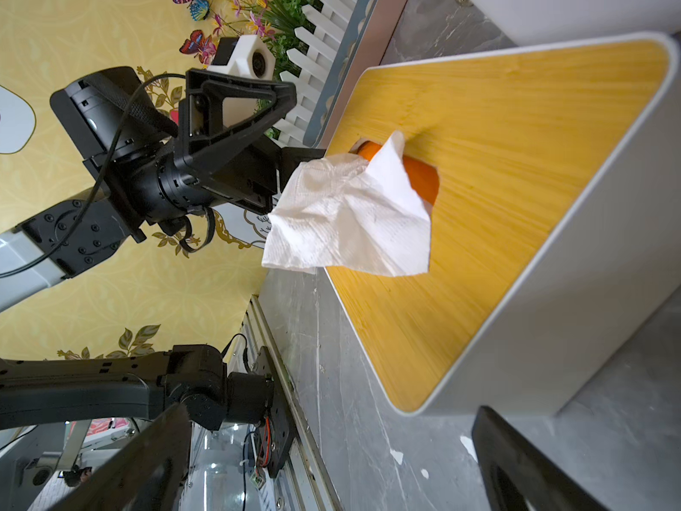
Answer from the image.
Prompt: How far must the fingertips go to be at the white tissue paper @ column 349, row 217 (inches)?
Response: 2.9

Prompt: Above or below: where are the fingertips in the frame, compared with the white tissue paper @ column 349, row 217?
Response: below

